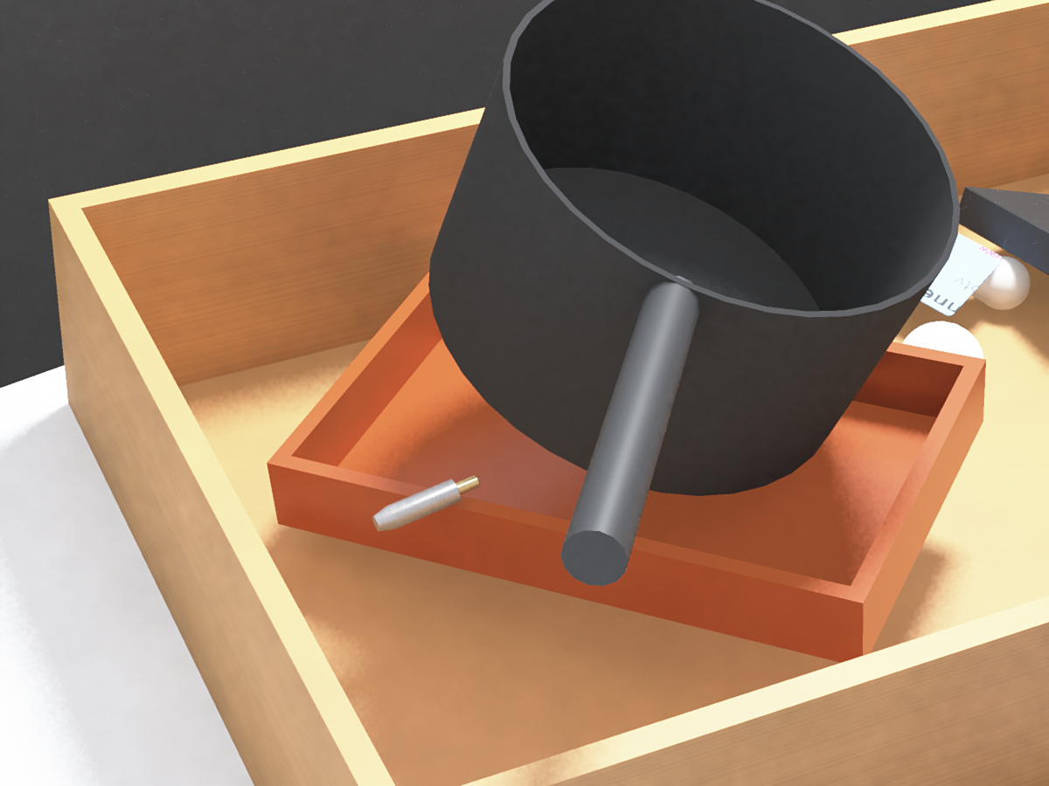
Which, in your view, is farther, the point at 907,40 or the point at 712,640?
the point at 907,40

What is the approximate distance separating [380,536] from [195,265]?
17.4cm

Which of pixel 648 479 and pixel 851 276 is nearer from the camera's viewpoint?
pixel 648 479

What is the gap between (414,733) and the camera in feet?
3.197

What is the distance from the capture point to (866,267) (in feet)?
3.397

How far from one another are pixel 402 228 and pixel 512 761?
29.7 centimetres

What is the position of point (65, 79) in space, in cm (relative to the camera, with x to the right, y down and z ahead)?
(-26.4, -18.1, 134.0)

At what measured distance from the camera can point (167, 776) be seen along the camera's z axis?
953 mm

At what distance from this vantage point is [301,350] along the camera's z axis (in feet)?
3.809

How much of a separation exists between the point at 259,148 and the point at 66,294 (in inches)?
15.92

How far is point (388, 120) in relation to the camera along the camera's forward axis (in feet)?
4.946

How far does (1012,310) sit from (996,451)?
0.386 feet

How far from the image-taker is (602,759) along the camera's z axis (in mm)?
814

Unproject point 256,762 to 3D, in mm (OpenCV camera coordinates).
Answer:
(-108, 149, 938)

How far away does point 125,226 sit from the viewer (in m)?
1.068

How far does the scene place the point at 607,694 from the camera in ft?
3.271

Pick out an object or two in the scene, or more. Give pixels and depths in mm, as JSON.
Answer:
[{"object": "pot", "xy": [712, 198], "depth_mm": 1092}]

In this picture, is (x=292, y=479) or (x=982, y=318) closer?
(x=292, y=479)
